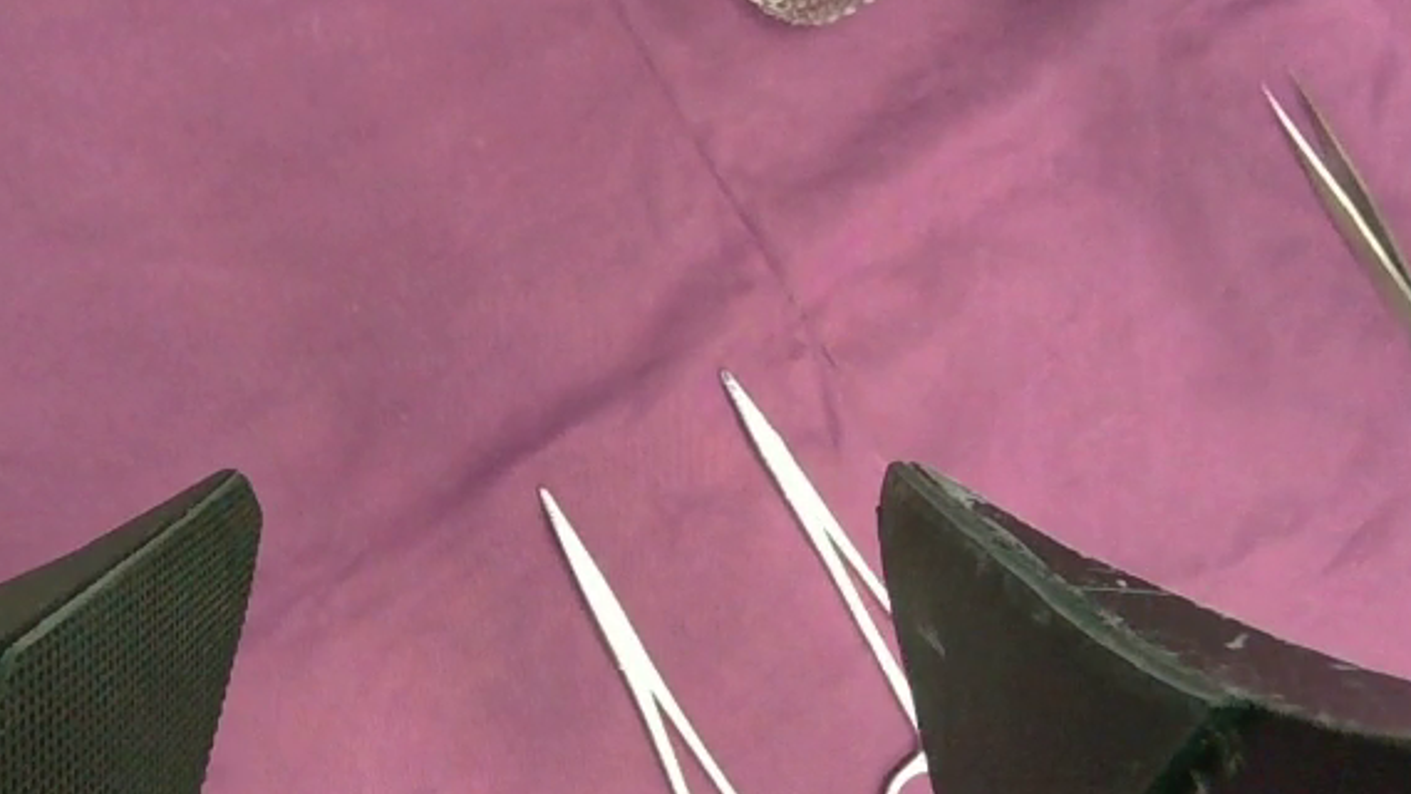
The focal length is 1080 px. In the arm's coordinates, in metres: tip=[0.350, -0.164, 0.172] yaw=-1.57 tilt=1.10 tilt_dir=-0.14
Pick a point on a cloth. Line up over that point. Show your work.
Cloth: at (145, 122)
Going straight down, the gripper lands at: (416, 538)
Offset right in the image ≈ -0.079 m
Offset up in the image ≈ 0.109 m
Image right, in the arm's axes = (cos(yaw), sin(yaw)) = (cos(-1.57), sin(-1.57)) = (0.001, -1.000)
Image up, in the arm's axes = (-sin(yaw), cos(yaw)) = (1.000, 0.001)
Move = offset right × image right + offset up × image up = -0.079 × (0.001, -1.000) + 0.109 × (1.000, 0.001) = (0.109, 0.079) m
Goal = tip + move = (0.350, -0.164) + (0.109, 0.079) = (0.459, -0.085) m
Length of the move = √(0.109² + 0.079²) = 0.135 m
Already lined up (within 0.02 m)? 0.135 ≥ 0.02, so no
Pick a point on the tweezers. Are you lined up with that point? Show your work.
Tweezers: at (1335, 179)
Going straight down, the gripper lands at: (416, 538)
Offset right in the image ≈ 0.354 m
Offset up in the image ≈ 0.144 m
Image right, in the arm's axes = (cos(yaw), sin(yaw)) = (cos(-1.57), sin(-1.57)) = (0.001, -1.000)
Image up, in the arm's axes = (-sin(yaw), cos(yaw)) = (1.000, 0.001)
Move = offset right × image right + offset up × image up = 0.354 × (0.001, -1.000) + 0.144 × (1.000, 0.001) = (0.144, -0.354) m
Goal = tip + move = (0.350, -0.164) + (0.144, -0.354) = (0.494, -0.518) m
Length of the move = √(0.144² + (-0.354)²) = 0.382 m
Lined up (within 0.02 m)? 0.382 ≥ 0.02, so no
